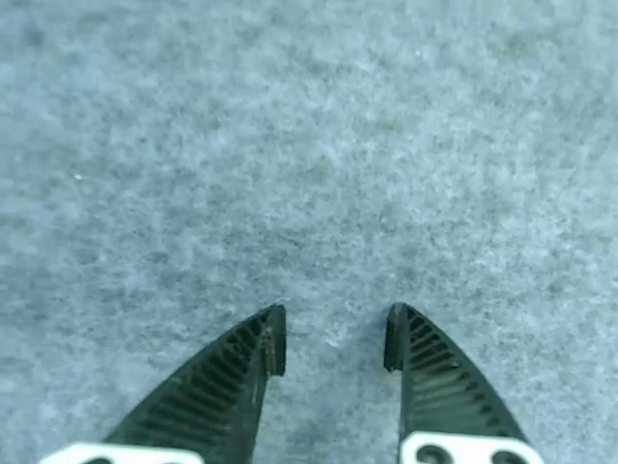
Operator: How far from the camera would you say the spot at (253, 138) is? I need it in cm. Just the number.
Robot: 13.0
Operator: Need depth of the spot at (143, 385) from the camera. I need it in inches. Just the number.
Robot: 5.1
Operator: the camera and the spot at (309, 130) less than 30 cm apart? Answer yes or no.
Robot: Yes.
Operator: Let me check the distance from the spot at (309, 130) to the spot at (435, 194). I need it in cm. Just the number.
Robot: 4.3
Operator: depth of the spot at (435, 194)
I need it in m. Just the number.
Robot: 0.131
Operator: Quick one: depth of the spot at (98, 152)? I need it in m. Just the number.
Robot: 0.128
